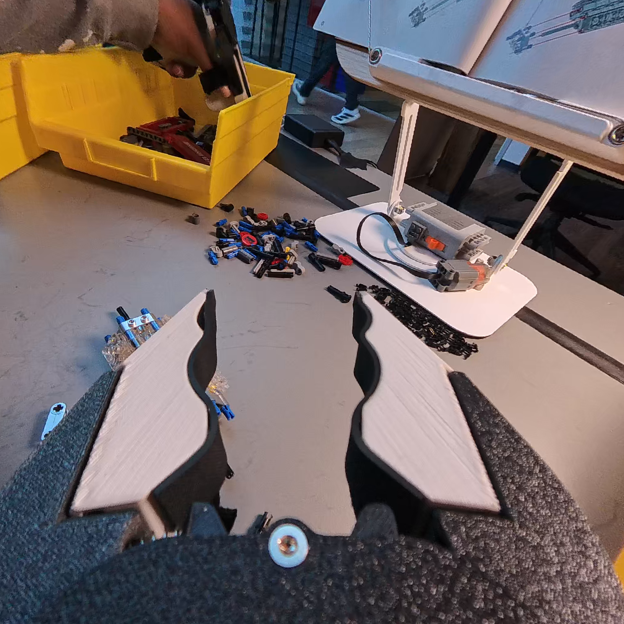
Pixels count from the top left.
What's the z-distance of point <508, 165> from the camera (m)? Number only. 3.426
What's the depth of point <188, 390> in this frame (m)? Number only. 0.082
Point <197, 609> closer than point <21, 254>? yes
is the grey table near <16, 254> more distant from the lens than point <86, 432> yes
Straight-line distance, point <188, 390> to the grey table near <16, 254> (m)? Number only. 0.291
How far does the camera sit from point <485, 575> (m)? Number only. 0.052
